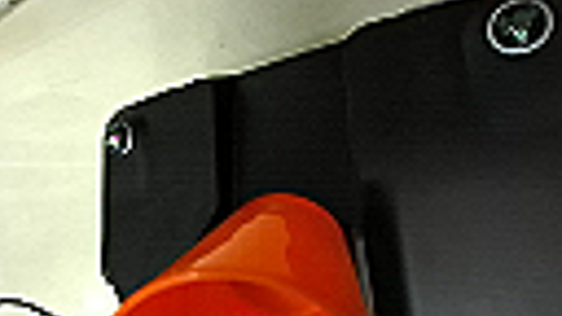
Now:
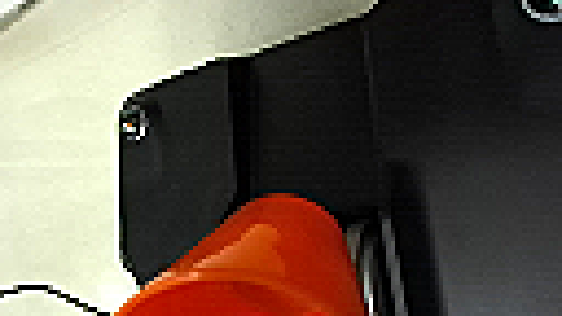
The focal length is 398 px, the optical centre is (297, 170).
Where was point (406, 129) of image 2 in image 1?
[380, 151]
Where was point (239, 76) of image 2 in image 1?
[224, 96]
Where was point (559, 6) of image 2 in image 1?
[522, 41]
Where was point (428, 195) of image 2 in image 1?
[399, 214]
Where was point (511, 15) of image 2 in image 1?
[478, 47]
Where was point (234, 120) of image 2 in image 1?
[218, 137]
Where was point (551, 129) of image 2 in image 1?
[514, 155]
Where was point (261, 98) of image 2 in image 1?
[245, 117]
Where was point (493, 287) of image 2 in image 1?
[460, 305]
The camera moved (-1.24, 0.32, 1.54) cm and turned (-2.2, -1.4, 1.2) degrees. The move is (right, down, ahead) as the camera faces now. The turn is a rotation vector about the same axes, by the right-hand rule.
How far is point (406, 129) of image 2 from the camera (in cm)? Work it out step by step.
Match in image 1: (380, 151)
Lens distortion: small
Corrected for the turn = (380, 151) rotated by (2.2, 1.4, -1.2) degrees = (390, 134)
Disparity in x = 390 - 406 = -16 px
Pixels from centre = 390 - 297 = 93 px
Depth = (focal length × move right - pixels from centre × move ahead) / disparity = (398 × (-1.24) - 93 × 1.54) / (-16) = (-493.52 - 143.22) / (-16) = -636.74 / (-16) = 39.8 cm
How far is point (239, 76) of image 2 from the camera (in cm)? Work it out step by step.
Match in image 1: (224, 96)
Lens distortion: small
Corrected for the turn = (224, 96) rotated by (2.2, 1.4, -1.2) degrees = (232, 82)
Disparity in x = 232 - 239 = -7 px, too small to triangulate
Depth by eye ≈ 54.9 cm
